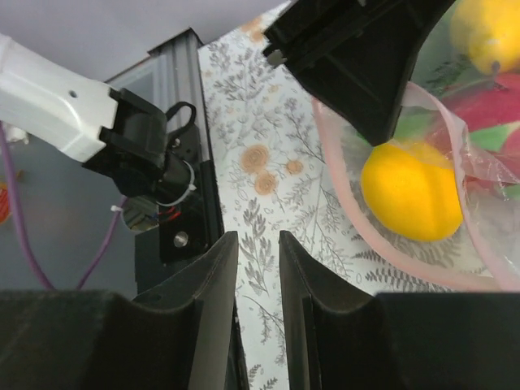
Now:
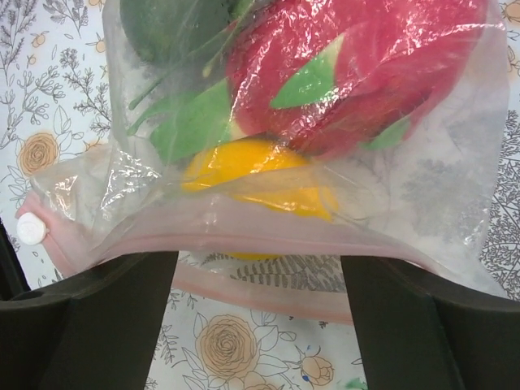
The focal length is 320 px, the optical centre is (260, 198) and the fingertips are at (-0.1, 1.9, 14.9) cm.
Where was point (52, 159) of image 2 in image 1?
[262, 163]
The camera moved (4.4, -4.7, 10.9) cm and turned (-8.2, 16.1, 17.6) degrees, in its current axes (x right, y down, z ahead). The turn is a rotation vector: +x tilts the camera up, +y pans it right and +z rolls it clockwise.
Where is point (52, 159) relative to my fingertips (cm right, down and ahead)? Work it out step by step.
Match in image 1: (262, 163)
Lens distortion: small
Without the rotation = (262, 163) rotated by (8.2, -16.1, -17.6) degrees = (151, 129)
Disparity in x = 151 - 52 = 99 px
Pixels from centre = 151 - 260 = -109 px
Depth = (focal length × move right - pixels from centre × move ahead) / disparity = (320 × 4.4 - (-109) × 10.9) / 99 = (1408 - (-1188.1)) / 99 = 2596.1 / 99 = 26.2 cm
Right of the camera ≈ -17.2 cm
Down from the camera ≈ -3.2 cm
Offset = (right, down, depth) - fingertips = (-17.2, -3.2, 26.2) - (-0.1, 1.9, 14.9) = (-17.1, -5.1, 11.3) cm
Between the fingers? no
